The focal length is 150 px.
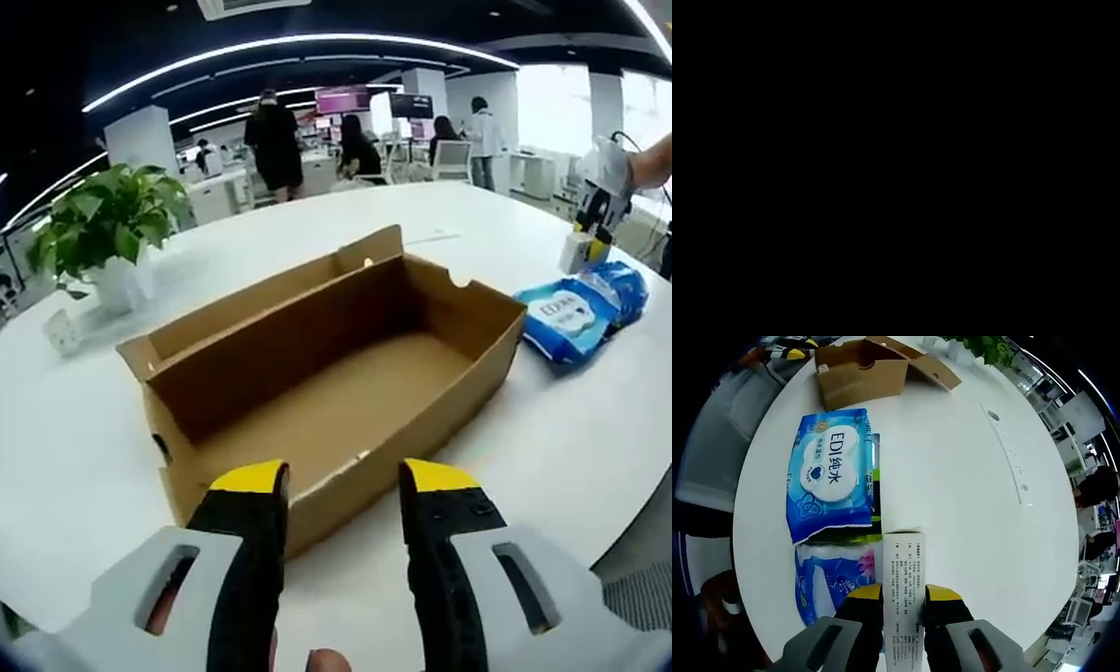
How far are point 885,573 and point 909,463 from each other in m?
0.161

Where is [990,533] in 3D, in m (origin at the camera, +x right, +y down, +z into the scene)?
(0.139, 0.029, 0.205)

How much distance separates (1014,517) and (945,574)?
177 millimetres

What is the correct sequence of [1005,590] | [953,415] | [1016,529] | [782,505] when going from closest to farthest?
[782,505] → [1005,590] → [1016,529] → [953,415]

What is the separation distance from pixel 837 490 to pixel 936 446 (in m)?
0.167

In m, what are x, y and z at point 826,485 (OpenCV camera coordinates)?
(-0.082, -0.033, 0.145)

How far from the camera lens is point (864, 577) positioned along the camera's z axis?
121 millimetres

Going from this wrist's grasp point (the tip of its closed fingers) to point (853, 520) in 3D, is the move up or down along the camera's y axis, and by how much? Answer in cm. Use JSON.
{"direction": "up", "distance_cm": 5.1}

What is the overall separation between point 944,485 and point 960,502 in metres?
0.034

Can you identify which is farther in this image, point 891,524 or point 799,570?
point 891,524

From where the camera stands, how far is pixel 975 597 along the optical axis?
0.182m

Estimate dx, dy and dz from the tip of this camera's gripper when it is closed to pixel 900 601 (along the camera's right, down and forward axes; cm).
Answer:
(-1.3, -0.1, -4.5)

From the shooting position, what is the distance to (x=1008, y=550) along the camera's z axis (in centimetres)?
20.7

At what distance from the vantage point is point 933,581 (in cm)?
17.8

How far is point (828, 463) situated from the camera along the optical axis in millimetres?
150

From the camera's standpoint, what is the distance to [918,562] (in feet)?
0.297

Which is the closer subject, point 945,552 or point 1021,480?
point 945,552

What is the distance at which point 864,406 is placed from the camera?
212 millimetres

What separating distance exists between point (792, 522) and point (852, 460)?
9.9 centimetres

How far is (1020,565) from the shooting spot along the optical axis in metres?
0.207

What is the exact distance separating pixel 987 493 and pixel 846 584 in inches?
9.32

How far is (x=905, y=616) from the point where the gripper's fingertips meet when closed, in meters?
0.049

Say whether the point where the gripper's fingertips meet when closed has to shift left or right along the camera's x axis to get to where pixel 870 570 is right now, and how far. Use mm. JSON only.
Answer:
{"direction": "left", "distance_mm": 40}

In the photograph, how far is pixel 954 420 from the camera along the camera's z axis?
0.239 m

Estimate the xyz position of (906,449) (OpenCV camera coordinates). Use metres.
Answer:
(0.006, -0.098, 0.206)

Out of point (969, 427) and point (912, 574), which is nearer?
point (912, 574)

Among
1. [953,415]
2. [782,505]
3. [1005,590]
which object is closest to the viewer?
[782,505]
